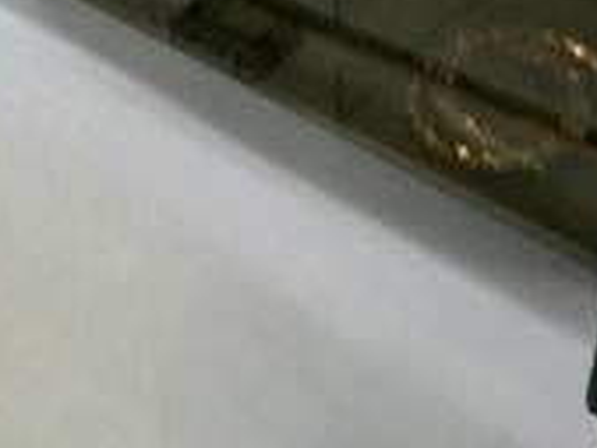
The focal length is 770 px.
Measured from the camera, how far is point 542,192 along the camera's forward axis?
0.18 metres

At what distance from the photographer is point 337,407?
0.543ft

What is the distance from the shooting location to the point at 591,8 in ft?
0.45

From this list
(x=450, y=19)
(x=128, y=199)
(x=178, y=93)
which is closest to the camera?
(x=450, y=19)

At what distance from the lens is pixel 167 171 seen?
0.685ft

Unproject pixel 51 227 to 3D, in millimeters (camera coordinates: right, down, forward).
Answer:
(-67, 1, 200)

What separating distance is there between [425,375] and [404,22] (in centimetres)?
7.5

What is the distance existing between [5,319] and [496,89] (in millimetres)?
125

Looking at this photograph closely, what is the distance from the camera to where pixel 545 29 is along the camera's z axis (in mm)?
146

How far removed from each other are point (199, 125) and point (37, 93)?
57 mm

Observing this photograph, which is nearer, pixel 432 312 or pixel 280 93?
pixel 432 312

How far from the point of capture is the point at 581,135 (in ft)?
0.52

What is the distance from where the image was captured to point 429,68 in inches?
6.77

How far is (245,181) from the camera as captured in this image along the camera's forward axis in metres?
0.20

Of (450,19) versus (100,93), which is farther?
(100,93)

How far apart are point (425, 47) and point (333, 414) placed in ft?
0.26

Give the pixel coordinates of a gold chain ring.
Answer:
[513,93]

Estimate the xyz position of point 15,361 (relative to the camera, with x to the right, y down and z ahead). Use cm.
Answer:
(-6.8, 3.3, 17.6)
